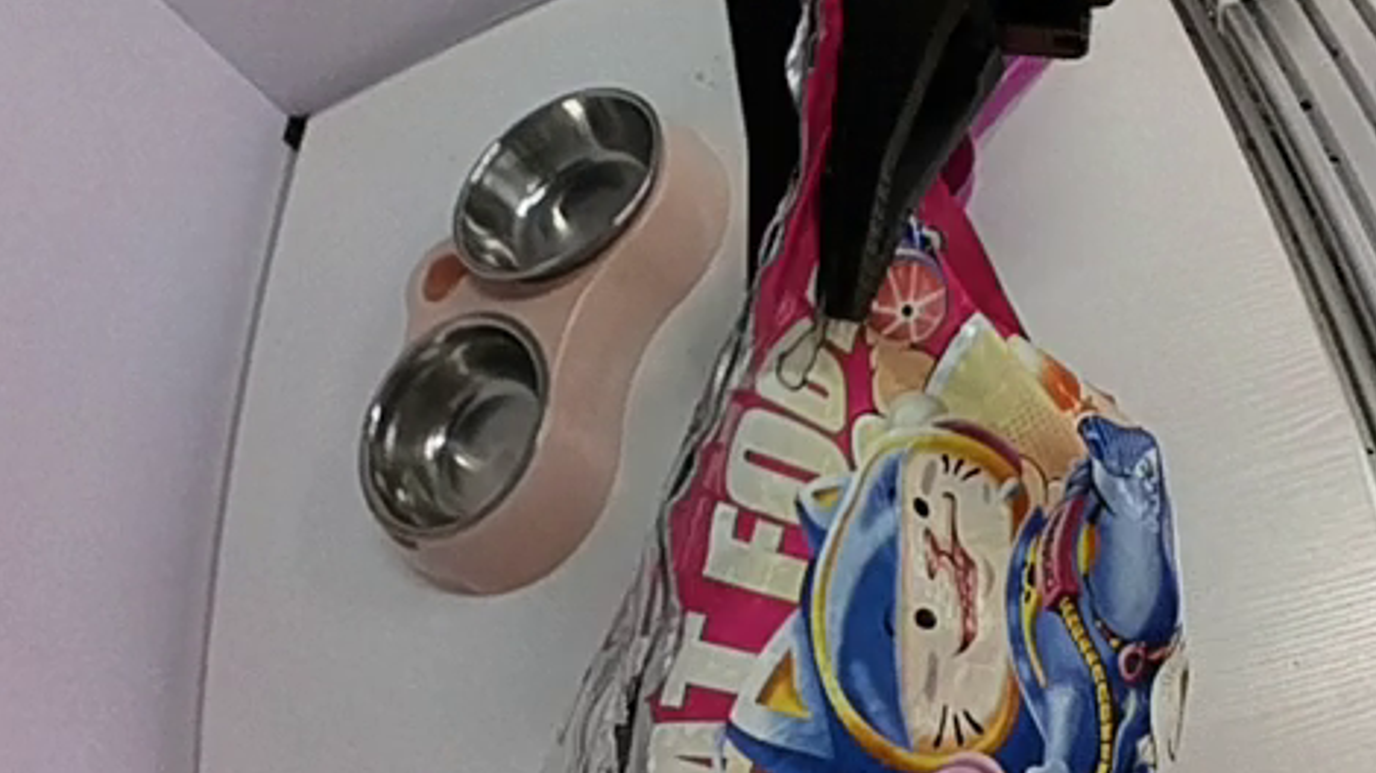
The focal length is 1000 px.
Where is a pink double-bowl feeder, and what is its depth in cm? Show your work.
Location: (630, 288)
Edge pixels: (425, 578), (640, 97)
Size in the image = √((640 − 425)² + (578 − 97)²) = 527 px
Real size ≈ 29.8 cm
Depth = focal length × real size / size in the image = 1000 × 29.8 / 527 = 56.5 cm
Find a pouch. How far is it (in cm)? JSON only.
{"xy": [920, 566], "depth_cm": 22.1}
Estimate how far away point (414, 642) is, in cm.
52.1
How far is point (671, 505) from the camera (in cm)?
18.4
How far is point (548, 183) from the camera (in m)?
0.595
